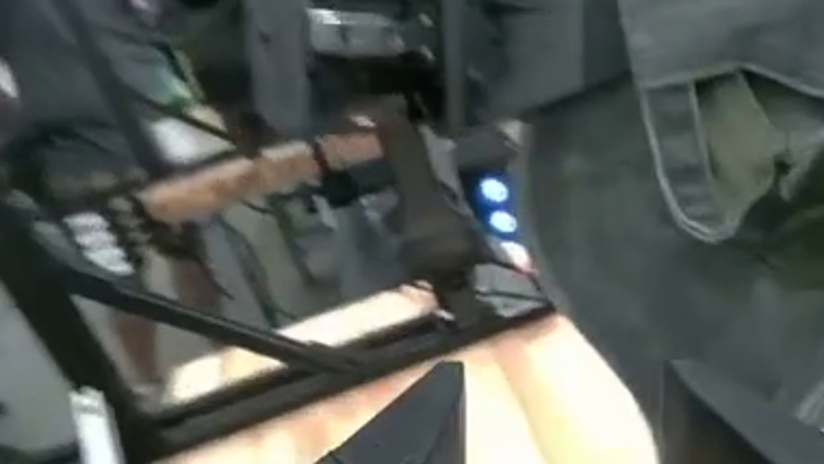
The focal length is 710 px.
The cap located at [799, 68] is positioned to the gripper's right.
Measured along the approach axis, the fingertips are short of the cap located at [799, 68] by 10.4 cm.
